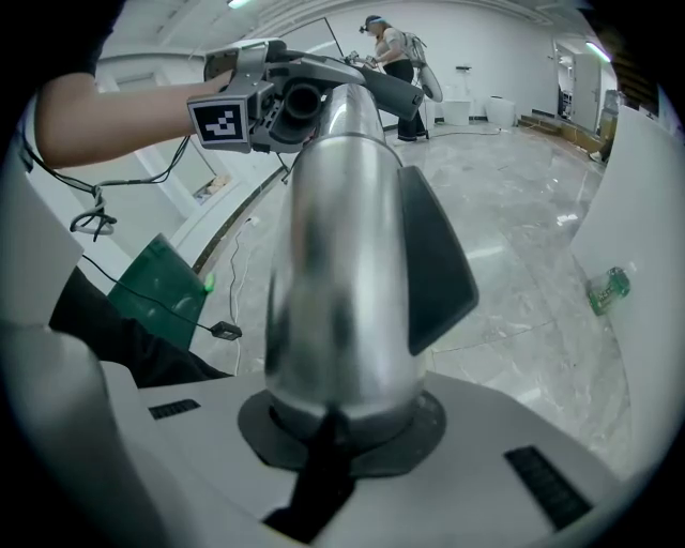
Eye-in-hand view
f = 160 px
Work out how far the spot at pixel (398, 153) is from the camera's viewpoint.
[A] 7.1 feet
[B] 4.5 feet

B

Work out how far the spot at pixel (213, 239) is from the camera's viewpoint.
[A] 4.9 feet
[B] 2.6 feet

A

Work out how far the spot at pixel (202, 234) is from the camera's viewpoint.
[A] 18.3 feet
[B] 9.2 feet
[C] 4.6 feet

C

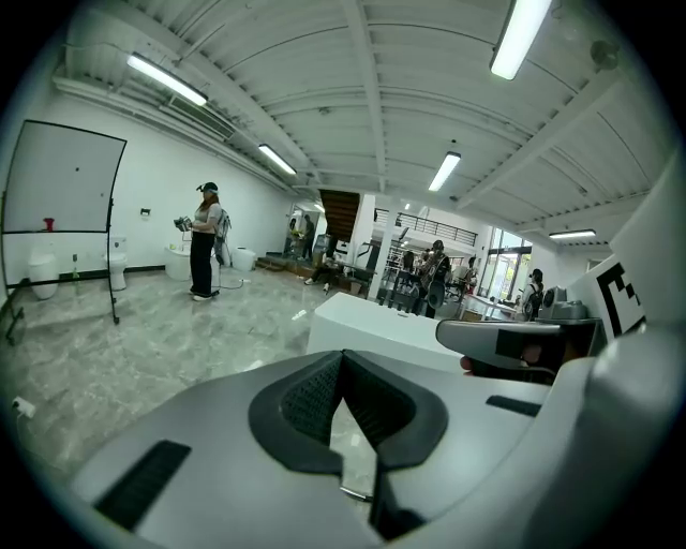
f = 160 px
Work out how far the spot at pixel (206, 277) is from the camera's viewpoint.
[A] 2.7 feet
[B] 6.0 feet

B

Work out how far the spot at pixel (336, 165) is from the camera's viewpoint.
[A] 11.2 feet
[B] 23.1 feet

A

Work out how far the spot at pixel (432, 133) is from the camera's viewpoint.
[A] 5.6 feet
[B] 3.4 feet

A

